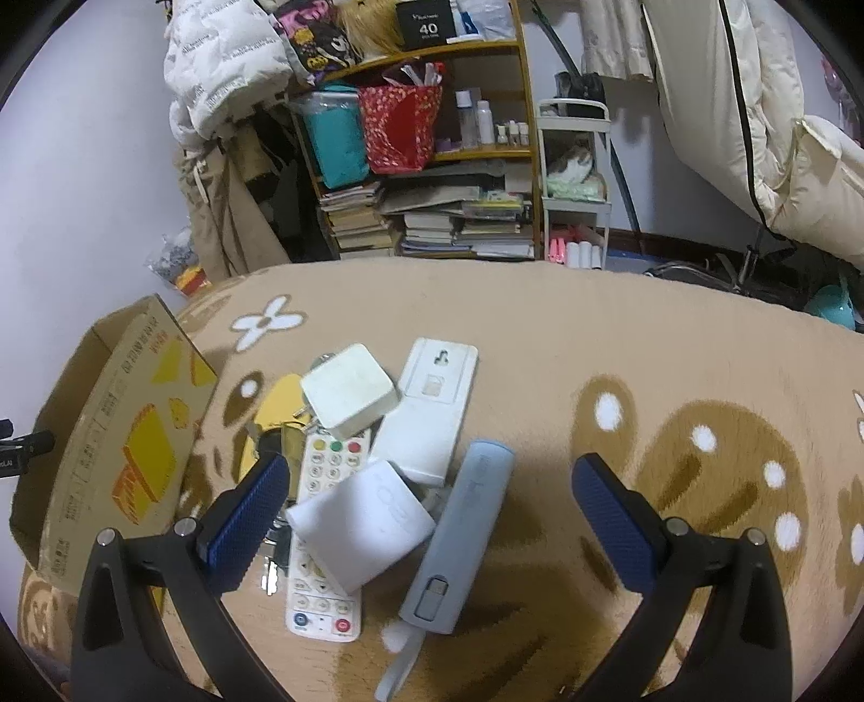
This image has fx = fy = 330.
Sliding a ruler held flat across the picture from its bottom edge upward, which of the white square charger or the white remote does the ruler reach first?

the white remote

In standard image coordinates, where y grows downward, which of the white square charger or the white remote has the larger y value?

the white remote

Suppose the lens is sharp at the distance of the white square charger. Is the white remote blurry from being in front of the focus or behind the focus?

in front of the focus

